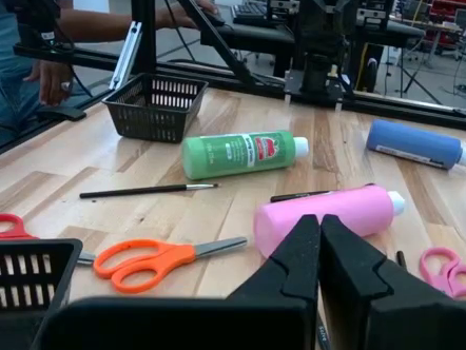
### How big is the sideways gap from the hand to the black basket at pixel (8, 276), and which way, in cm? Tell me briefly.
Probably 19.0 centimetres to the left.

### Sideways adjustment for the green bottle at pixel (229, 154), in cm? Tell me briefly.
Estimate: 7.5 centimetres to the left.

### Distance, please: fingertips to the pink bottle at pixel (365, 206). In cm, please. Tell me briefly.
approx 23.4 centimetres

### Measure how far the black basket at pixel (8, 276) sits above or below the gripper's centerline in the wrist view. In cm, please. Answer in a sentence.
It's 8.6 centimetres down.

### What distance is the green bottle at pixel (229, 154) from the camera at, in cm? Tell me briefly.
Maybe 39.6 centimetres.

### Estimate how much forward motion is left before the fingertips draw level with the black basket at pixel (8, 276). In cm, please. Tell me briefly.
Looks like 8.6 centimetres.

